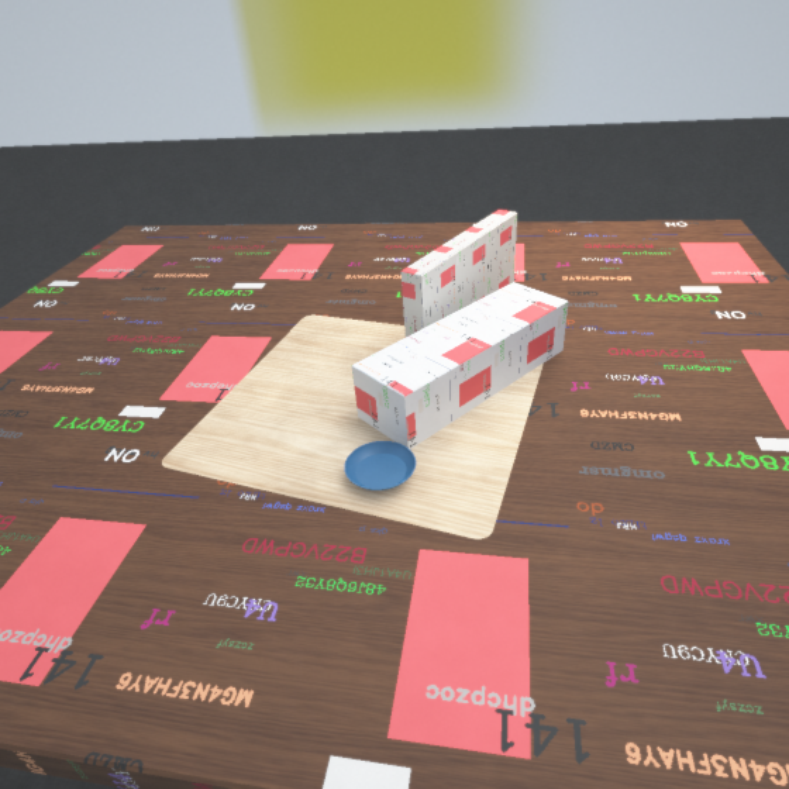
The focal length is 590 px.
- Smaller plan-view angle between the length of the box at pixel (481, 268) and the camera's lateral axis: 54 deg
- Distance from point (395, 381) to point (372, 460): 6.6 cm
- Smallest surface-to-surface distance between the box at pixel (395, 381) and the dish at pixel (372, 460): 0.4 cm
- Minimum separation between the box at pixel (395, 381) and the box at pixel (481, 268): 0.8 cm
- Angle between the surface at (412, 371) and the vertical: 90 deg
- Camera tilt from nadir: 55 deg
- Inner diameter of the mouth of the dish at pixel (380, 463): 5.4 cm
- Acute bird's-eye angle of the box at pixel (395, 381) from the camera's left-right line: 42 deg
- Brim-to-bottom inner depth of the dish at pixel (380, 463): 0.7 cm
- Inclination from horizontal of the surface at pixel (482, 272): 90 deg
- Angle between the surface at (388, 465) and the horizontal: 0 deg
